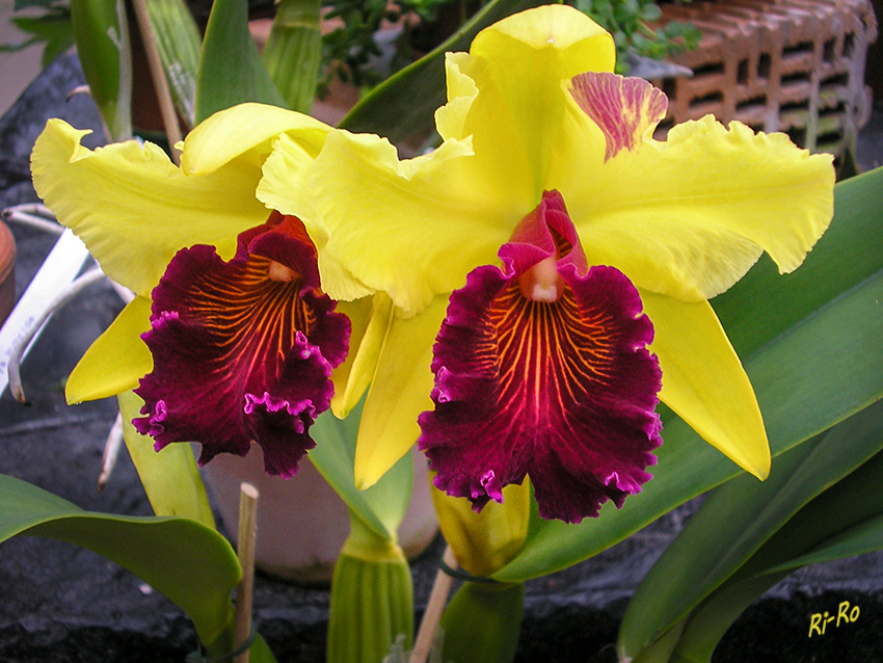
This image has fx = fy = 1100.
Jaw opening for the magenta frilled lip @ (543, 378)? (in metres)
0.058
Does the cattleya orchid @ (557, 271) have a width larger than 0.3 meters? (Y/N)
N.
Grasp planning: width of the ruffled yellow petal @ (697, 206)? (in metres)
0.046
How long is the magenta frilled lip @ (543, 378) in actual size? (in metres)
0.084
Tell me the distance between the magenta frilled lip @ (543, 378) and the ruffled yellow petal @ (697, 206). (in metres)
0.060
